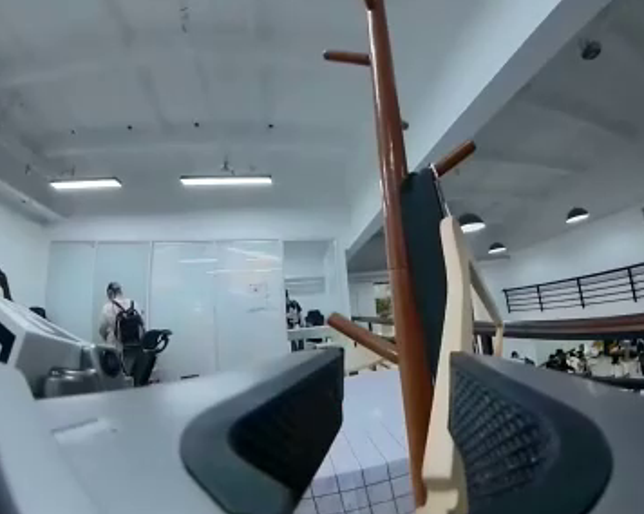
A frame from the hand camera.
The spot at pixel 498,93 is how far from the camera (centimetres)?
102 centimetres.
Give the depth of the spot at pixel 313,67 relative to the camera. (Unit: centimetres)
That's 259 centimetres.
Between the spot at pixel 295,96 and the spot at pixel 431,98, which is nearer the lens?
The spot at pixel 431,98 is in front.
